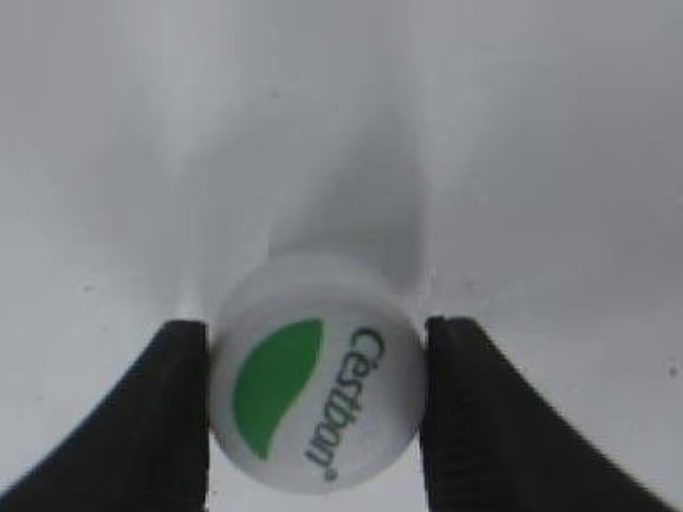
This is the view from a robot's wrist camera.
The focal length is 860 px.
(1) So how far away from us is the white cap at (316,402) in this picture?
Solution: 110 mm
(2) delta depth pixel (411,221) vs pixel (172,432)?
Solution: 25 mm
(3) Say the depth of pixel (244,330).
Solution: 109 mm
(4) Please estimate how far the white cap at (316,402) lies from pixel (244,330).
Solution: 13 mm
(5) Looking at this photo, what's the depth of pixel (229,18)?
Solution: 107 mm
